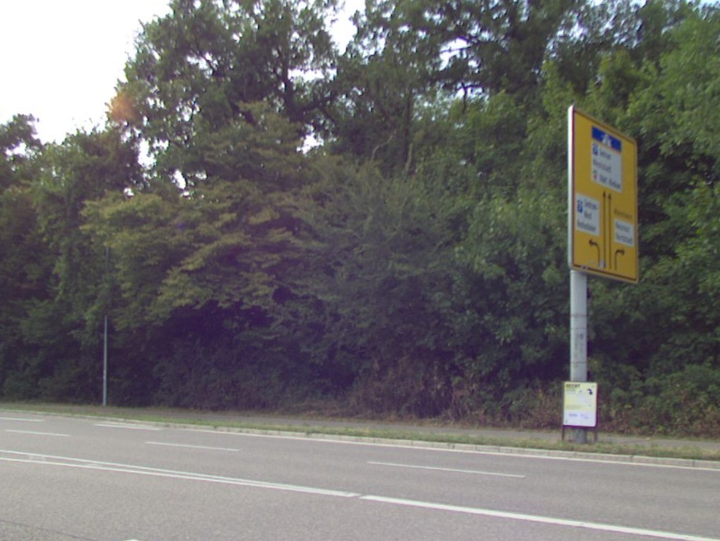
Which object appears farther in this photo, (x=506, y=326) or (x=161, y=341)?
(x=161, y=341)

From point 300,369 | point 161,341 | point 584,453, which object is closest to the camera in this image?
point 584,453

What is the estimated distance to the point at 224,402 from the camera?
30.6 metres

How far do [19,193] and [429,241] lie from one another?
80.7 feet

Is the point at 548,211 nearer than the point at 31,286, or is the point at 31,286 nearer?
the point at 548,211

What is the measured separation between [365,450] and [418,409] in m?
9.13

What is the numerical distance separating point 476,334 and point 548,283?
11.9 ft

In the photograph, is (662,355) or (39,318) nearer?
(662,355)

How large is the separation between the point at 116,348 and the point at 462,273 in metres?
20.0

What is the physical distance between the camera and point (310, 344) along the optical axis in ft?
95.8

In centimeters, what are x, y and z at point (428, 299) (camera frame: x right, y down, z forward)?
(191, 82, 2395)

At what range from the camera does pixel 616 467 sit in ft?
45.5

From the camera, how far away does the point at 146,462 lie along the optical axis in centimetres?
1412

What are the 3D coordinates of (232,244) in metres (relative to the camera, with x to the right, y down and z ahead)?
(-4.24, -0.82, 27.43)

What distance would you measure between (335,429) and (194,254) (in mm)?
10962

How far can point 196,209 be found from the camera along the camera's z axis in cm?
2925

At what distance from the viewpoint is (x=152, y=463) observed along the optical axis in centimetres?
1388

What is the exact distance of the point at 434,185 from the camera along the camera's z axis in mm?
29505

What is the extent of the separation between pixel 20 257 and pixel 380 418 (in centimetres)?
2424

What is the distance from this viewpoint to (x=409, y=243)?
83.4 ft

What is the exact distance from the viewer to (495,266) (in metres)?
23.7

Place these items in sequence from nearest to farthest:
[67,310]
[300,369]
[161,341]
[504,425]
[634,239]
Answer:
[634,239], [504,425], [300,369], [161,341], [67,310]

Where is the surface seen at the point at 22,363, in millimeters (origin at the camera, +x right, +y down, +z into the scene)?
(-17811, 4668, 42200)
